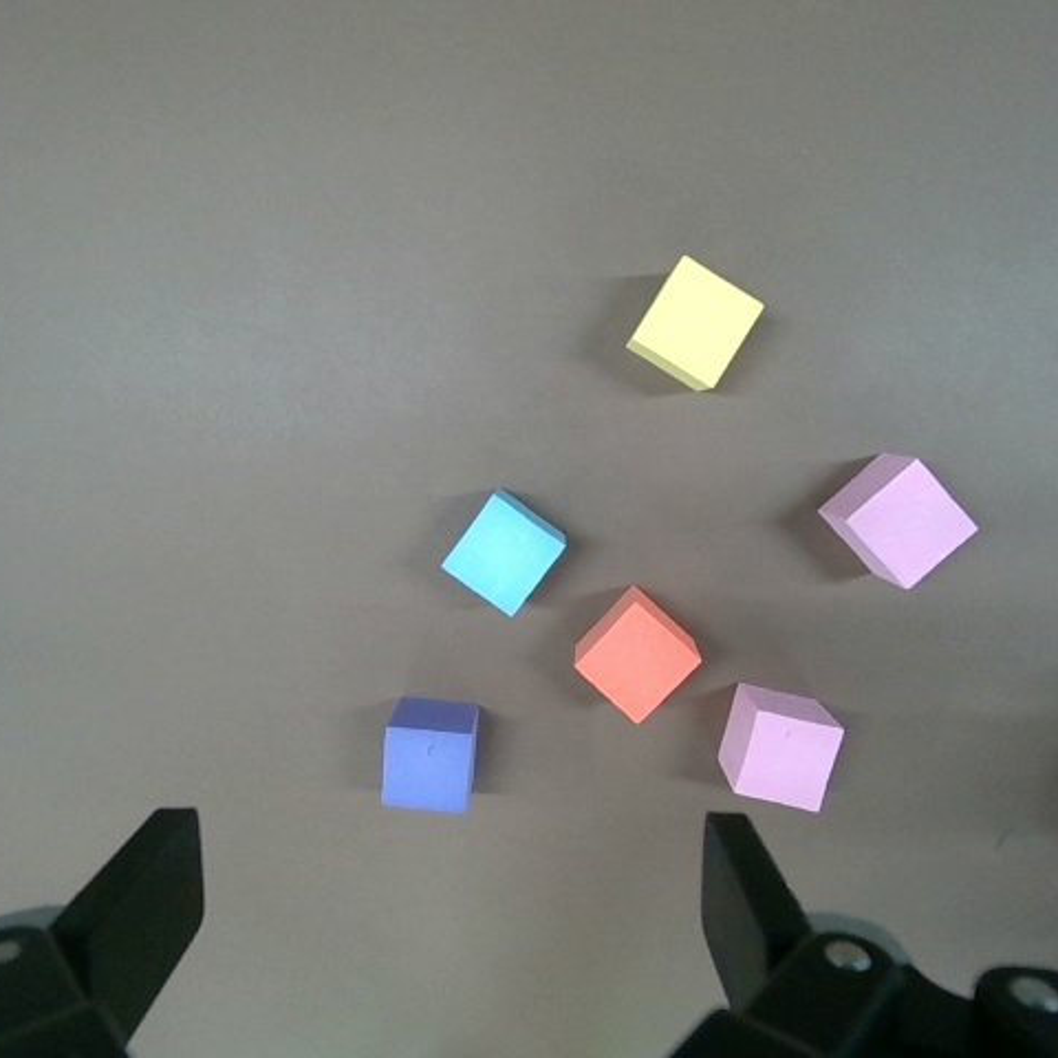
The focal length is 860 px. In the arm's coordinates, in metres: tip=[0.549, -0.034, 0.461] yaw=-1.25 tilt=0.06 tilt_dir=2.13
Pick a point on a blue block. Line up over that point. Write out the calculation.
Blue block: at (505, 552)
Where the gripper would land: (526, 569)
Error right in the picture ≈ -0.013 m
Error up in the picture ≈ 0.011 m
Picture right, in the arm's axes = (cos(yaw), sin(yaw)) = (cos(-1.25), sin(-1.25)) = (0.315, -0.949)
Picture up, in the arm's axes = (-sin(yaw), cos(yaw)) = (0.949, 0.315)
Move = error right * picture right + error up * picture up = -0.013 * (0.315, -0.949) + 0.011 * (0.949, 0.315) = (0.006, 0.016) m
New position = tip + move = (0.549, -0.034) + (0.006, 0.016) = (0.555, -0.018) m
Distance to move = sqrt(0.006^2 + 0.016^2) = 0.017 m
Lined up already (within 0.02 m)? 0.017 < 0.02, so yes
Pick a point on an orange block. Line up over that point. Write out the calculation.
Orange block: at (638, 655)
Where the gripper would land: (526, 569)
Error right in the picture ≈ 0.074 m
Error up in the picture ≈ -0.060 m
Picture right, in the arm's axes = (cos(yaw), sin(yaw)) = (cos(-1.25), sin(-1.25)) = (0.315, -0.949)
Picture up, in the arm's axes = (-sin(yaw), cos(yaw)) = (0.949, 0.315)
Move = error right * picture right + error up * picture up = 0.074 * (0.315, -0.949) + (-0.060) * (0.949, 0.315) = (-0.034, -0.089) m
New position = tip + move = (0.549, -0.034) + (-0.034, -0.089) = (0.515, -0.123) m
Distance to move = sqrt((-0.034)^2 + (-0.089)^2) = 0.095 m
Lined up already (within 0.02 m)? 0.095 >= 0.02, so no
